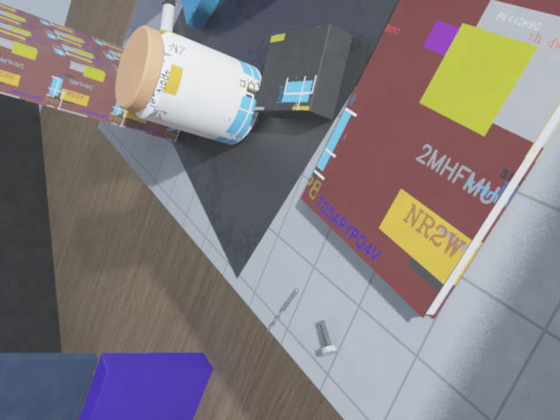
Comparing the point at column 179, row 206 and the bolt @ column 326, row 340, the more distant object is the point at column 179, row 206.
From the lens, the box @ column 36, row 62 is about 54 cm away.
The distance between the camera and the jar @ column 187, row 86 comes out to 45 cm.
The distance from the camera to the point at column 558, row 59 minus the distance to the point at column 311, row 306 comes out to -14 cm.
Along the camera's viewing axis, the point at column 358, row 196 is 36 cm out.
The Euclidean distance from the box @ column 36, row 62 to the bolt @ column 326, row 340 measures 42 cm.
